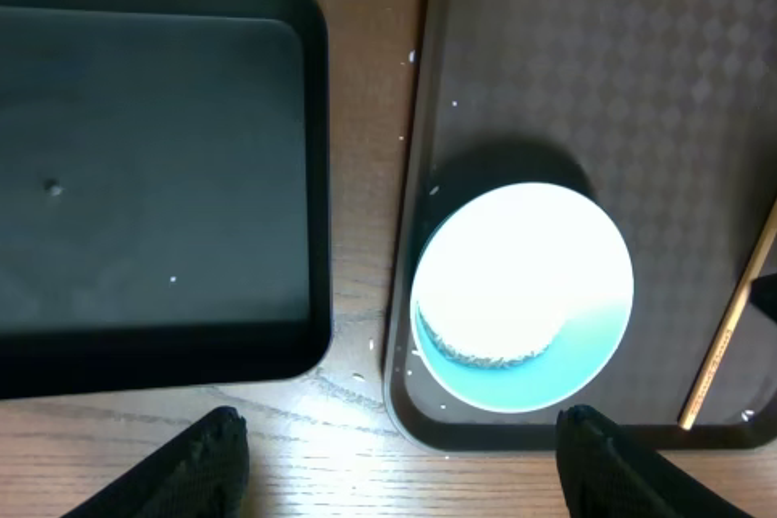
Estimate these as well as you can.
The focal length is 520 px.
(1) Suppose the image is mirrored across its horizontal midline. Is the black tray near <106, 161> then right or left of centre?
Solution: left
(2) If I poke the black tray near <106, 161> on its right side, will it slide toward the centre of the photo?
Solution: no
